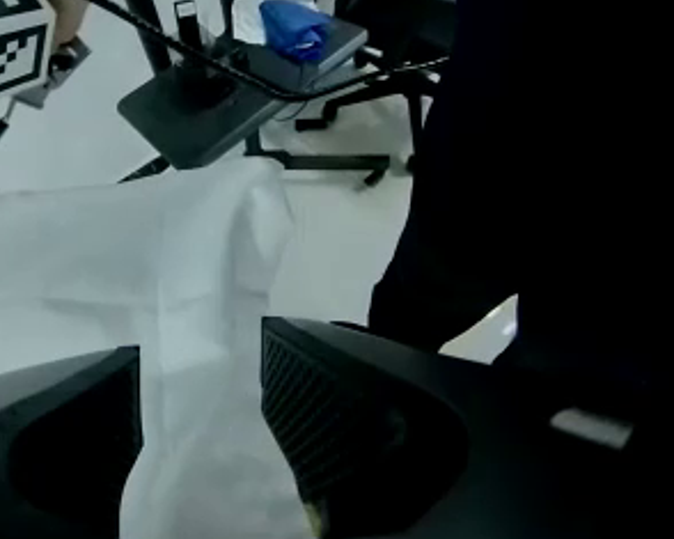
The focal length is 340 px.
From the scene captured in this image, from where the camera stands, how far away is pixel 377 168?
1.123m

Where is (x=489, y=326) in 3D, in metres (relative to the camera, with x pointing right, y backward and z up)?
(0.457, -1.125, -0.181)

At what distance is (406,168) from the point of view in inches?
48.76

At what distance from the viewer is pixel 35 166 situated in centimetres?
68.8

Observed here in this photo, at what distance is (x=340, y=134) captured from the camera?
1.261m

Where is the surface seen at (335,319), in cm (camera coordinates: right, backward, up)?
(-0.1, -102.1, -13.9)

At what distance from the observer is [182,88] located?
0.503m

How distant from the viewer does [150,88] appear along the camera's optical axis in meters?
0.499

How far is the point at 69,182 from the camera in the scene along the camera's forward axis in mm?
821

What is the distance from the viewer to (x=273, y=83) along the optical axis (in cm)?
52.3

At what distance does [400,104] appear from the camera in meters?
1.352
